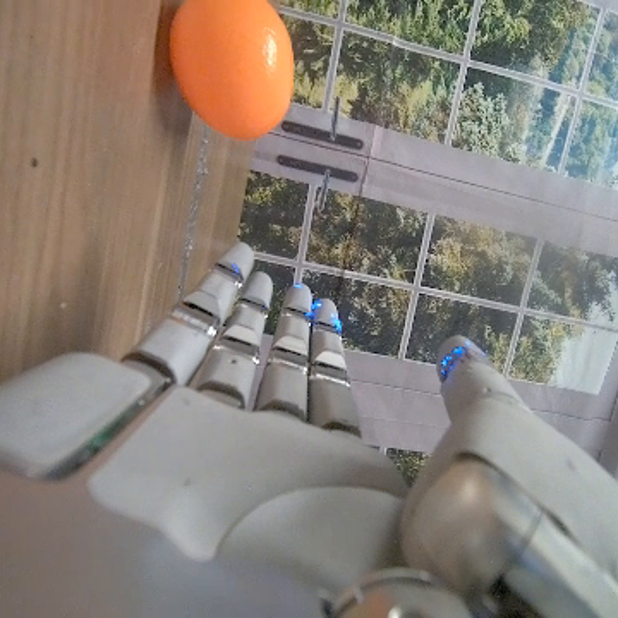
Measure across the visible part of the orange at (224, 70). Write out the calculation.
Actual size ≈ 6.9 cm
Endpoints: (172, 70), (292, 70)
Apparent size = 292 − 172 = 120 px
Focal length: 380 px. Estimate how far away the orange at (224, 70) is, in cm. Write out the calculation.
Depth = focal length × actual size ÷ apparent size = 380 × 6.9 ÷ 120 = 21.9 cm
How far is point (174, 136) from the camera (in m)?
0.268
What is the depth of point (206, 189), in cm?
37.9
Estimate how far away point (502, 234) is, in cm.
66.2
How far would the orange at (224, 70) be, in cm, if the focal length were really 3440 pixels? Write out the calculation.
Depth = focal length × actual size ÷ apparent size = 3440 × 6.9 ÷ 120 = 197.8 cm
